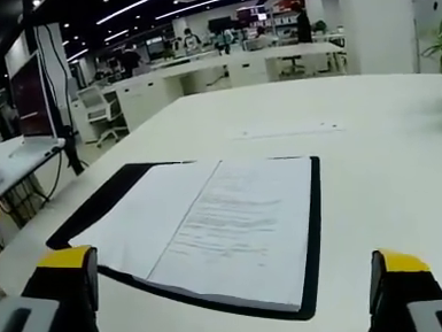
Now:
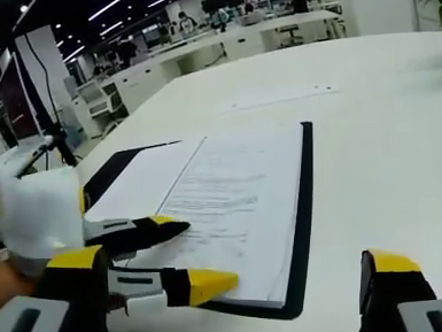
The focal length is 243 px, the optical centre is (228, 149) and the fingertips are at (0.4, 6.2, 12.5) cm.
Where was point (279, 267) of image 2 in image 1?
[296, 278]
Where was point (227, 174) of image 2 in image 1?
[245, 197]
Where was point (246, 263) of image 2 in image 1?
[267, 273]
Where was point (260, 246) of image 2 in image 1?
[279, 260]
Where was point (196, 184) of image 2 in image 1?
[216, 203]
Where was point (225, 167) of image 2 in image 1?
[242, 190]
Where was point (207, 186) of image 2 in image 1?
[226, 206]
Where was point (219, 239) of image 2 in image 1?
[242, 253]
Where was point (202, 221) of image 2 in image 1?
[224, 236]
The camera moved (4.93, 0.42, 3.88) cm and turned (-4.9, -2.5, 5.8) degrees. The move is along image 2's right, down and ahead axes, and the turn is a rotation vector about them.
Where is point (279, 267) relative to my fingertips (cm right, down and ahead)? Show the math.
Match in image 1: (296, 278)
Lens distortion: too large to triangulate
Estimated depth ≈ 19.3 cm
Right of the camera ≈ 4.5 cm
Down from the camera ≈ 10.3 cm
From the fingertips = (right, down, depth) - fingertips = (4.5, 10.3, 19.3) - (0.4, 6.2, 12.5) = (4.1, 4.1, 6.8) cm
Between the fingers? no
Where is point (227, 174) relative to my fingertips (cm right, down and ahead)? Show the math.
Match in image 1: (245, 197)
Lens distortion: small
Without the rotation = (245, 197) rotated by (4.9, 2.5, -5.8) degrees = (259, 173)
Parallax in x = 259 - 227 = 32 px
Pixels from centre = 259 - 228 = 31 px
Depth = (focal length * move right - pixels from centre * move ahead) / parallax = (243 * 4.93 - 31 * 3.88) / 32 = (1197.99 - 120.28) / 32 = 1077.71 / 32 = 33.7 cm
Right of the camera = (x - centre x) * depth / focal length = (227 - 228) * 33.7 / 243 = -0.1 cm
Down from the camera = (y - centre y) * depth / focal length = (174 - 149) * 33.7 / 243 = 3.5 cm
From the fingertips = (right, down, depth) - fingertips = (-0.1, 3.5, 33.7) - (0.4, 6.2, 12.5) = (-0.5, -2.7, 21.2) cm
Between the fingers? no
